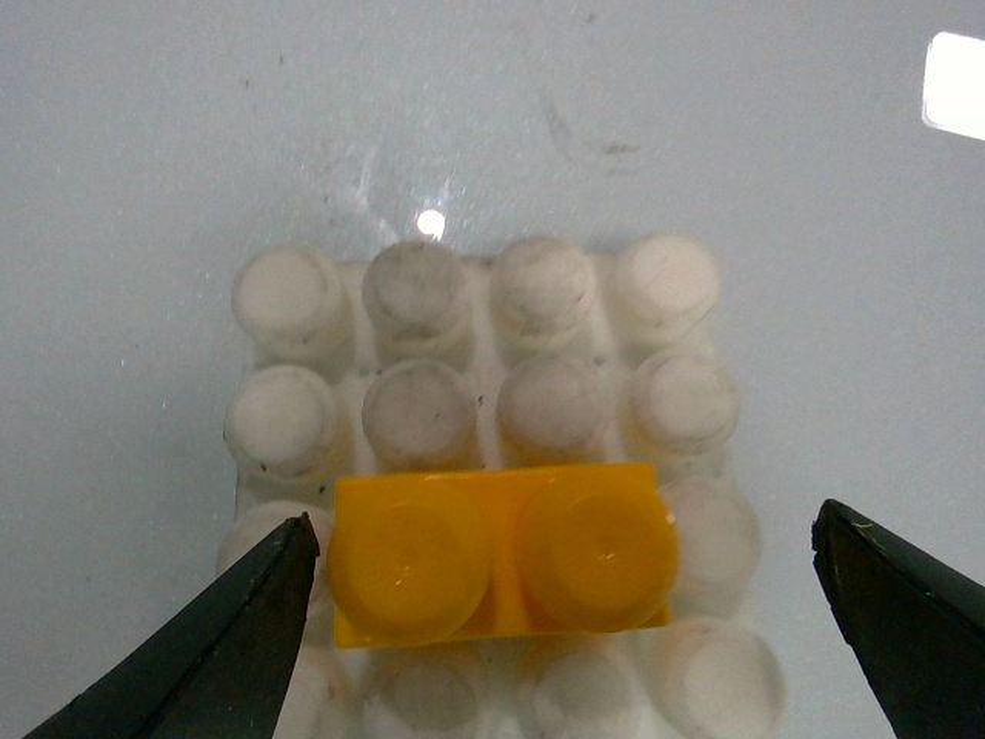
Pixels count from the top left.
gap fingertips the yellow block:
8 mm
